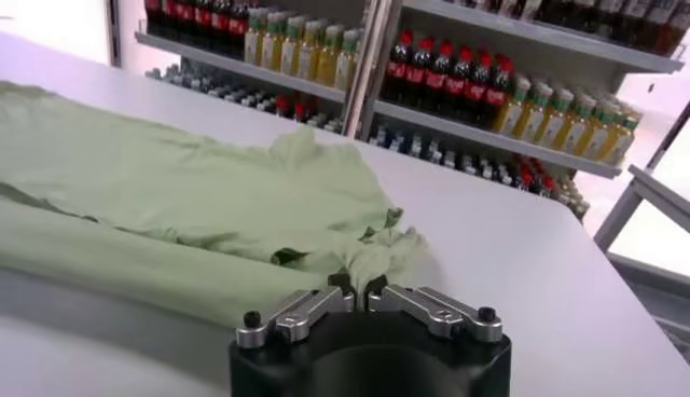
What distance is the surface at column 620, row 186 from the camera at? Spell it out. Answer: five feet
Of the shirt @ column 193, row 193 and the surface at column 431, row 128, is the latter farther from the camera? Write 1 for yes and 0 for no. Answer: 1
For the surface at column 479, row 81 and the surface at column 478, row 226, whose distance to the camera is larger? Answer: the surface at column 479, row 81
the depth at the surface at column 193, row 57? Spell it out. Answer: four feet
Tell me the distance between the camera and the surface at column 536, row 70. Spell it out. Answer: five feet
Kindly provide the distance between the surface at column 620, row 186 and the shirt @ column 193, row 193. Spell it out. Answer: six feet
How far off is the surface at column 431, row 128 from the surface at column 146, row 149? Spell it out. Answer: four feet
